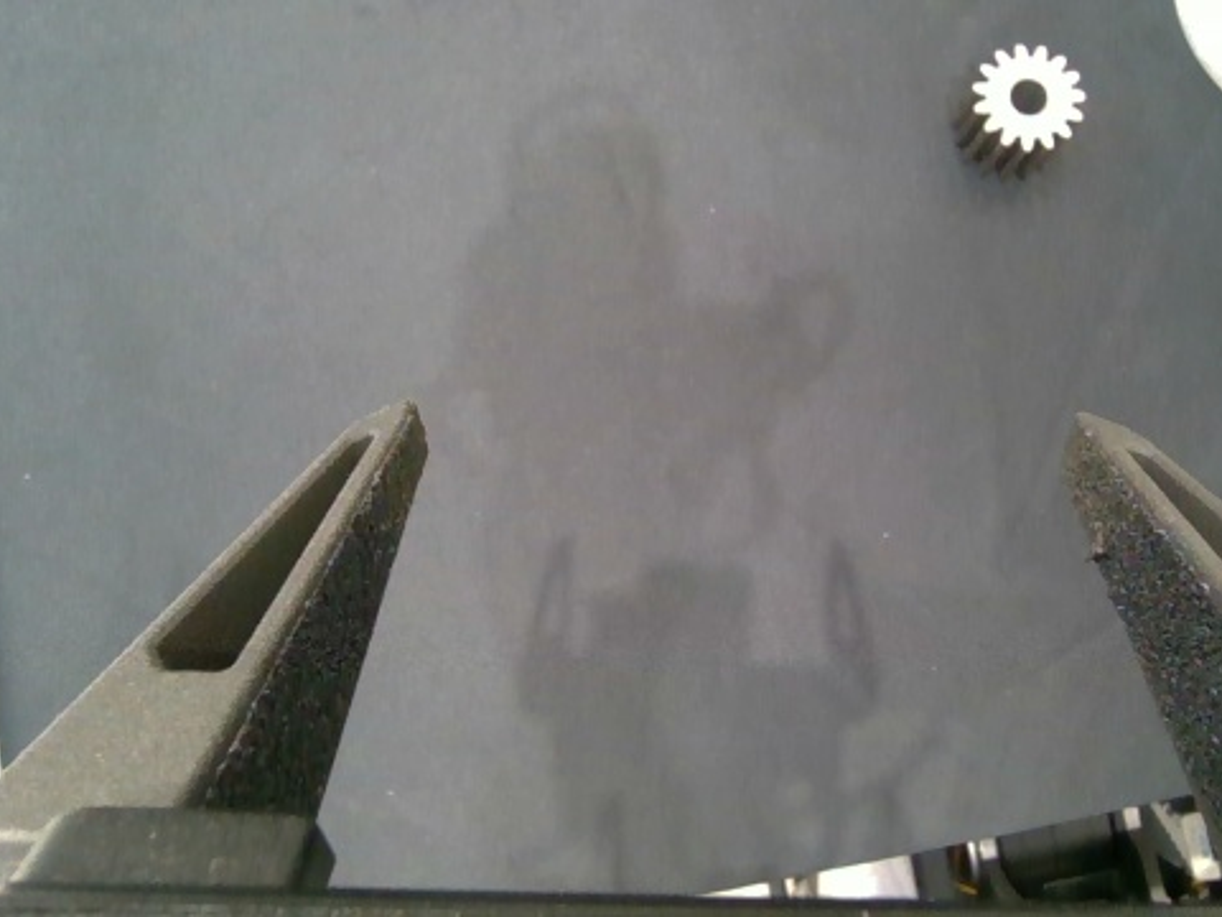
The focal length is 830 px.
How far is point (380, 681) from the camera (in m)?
0.319
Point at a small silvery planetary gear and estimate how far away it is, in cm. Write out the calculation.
Position in the image: (1022, 110)
Edges: (974, 84), (1070, 137)
Span in the image = sqrt((1070 - 974)^2 + (137 - 84)^2) = 110 px
Real span: about 4.2 cm
Distance from the camera = focal length * real span / span in the image = 830 * 4.2 / 110 = 31.7 cm
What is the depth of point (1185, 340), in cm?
33.2
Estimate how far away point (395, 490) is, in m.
0.113
